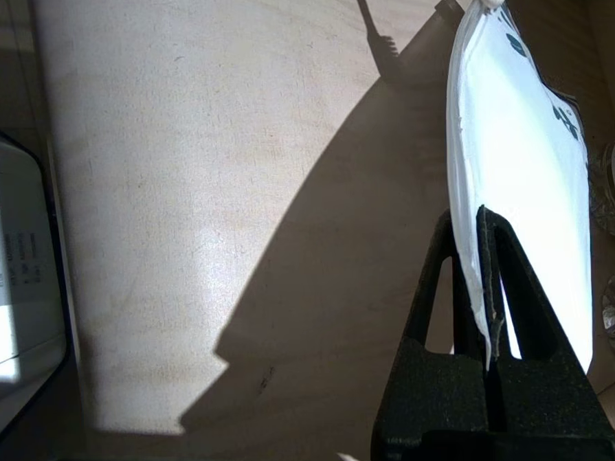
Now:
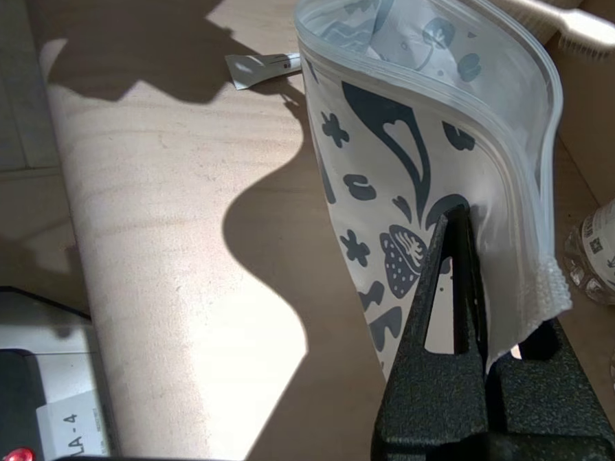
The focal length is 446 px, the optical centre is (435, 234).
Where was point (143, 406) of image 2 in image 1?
[113, 192]
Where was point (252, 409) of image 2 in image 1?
[251, 231]
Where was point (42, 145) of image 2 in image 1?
out of view
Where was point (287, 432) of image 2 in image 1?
[288, 268]
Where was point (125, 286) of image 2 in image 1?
[103, 33]
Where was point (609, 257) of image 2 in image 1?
out of view
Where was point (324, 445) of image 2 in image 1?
[326, 293]
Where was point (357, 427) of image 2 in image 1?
[363, 284]
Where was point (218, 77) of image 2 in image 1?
out of view
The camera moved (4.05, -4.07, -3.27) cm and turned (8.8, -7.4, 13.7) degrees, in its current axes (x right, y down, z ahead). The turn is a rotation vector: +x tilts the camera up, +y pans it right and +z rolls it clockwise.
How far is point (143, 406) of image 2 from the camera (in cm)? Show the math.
In image 1: (113, 192)
Lens distortion: small
Without the rotation = (113, 192) rotated by (-8.8, 7.4, -13.7) degrees = (198, 326)
Disparity in y = 326 - 406 = -80 px
Pixels from centre = 326 - 234 = 92 px
Depth = (focal length * move down - pixels from centre * move ahead) / disparity = (446 * (-4.07) - 92 * (-3.27)) / (-80) = (-1815.22 - (-300.84)) / (-80) = -1514.38 / (-80) = 18.9 cm
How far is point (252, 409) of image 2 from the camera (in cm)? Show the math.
In image 1: (251, 231)
Lens distortion: small
Without the rotation = (251, 231) rotated by (-8.8, 7.4, -13.7) degrees = (325, 334)
Disparity in y = 334 - 409 = -75 px
Pixels from centre = 334 - 234 = 100 px
Depth = (focal length * move down - pixels from centre * move ahead) / disparity = (446 * (-4.07) - 100 * (-3.27)) / (-75) = (-1815.22 - (-327)) / (-75) = -1488.22 / (-75) = 19.8 cm
